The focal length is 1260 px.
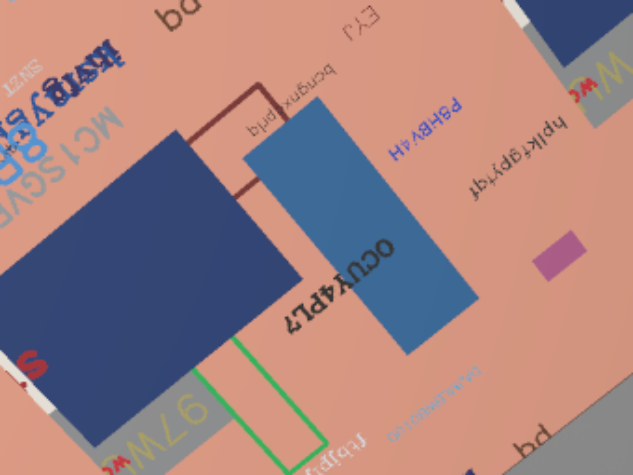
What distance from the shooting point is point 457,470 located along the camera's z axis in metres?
0.195

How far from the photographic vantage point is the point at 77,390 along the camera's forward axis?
0.583ft

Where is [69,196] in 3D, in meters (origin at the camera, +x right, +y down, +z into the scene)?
(-0.033, -0.006, 0.169)

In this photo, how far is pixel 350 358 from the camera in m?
0.186

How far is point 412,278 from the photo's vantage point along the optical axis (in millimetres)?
184

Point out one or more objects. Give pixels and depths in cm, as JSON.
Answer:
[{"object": "box", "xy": [157, 179], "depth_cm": 17.1}]

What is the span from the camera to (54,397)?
177mm

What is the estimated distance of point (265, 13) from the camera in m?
0.168

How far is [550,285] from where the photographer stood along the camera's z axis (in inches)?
7.46

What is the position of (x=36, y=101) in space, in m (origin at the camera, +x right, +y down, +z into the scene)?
(-0.037, -0.018, 0.164)

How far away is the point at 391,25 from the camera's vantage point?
0.172 meters
